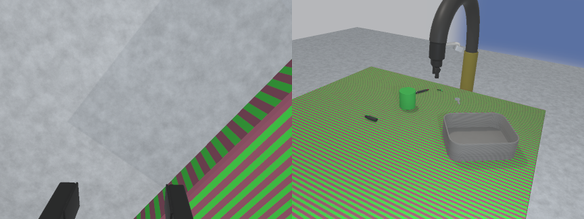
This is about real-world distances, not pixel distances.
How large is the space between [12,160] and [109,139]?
0.502 meters

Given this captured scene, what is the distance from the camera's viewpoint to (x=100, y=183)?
1245 mm

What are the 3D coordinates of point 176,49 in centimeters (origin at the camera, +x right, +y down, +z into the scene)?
(13.5, -26.5, 105.7)

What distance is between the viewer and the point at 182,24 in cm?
102.7

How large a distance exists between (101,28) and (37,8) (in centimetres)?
26.6

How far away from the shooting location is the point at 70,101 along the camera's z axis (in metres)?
1.103

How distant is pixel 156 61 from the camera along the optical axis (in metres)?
1.068

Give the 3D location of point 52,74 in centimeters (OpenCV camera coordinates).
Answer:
(-42.0, -15.5, 106.2)

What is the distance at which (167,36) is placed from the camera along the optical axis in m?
1.039

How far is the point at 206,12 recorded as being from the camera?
101.9 centimetres

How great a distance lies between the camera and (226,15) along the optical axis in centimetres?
102.6

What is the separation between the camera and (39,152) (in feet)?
3.845

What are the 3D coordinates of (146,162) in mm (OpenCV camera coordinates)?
(4, 278, 1219)

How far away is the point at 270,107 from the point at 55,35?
1.033 meters

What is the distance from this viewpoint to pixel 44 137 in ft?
3.770

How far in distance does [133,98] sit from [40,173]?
2.077 ft
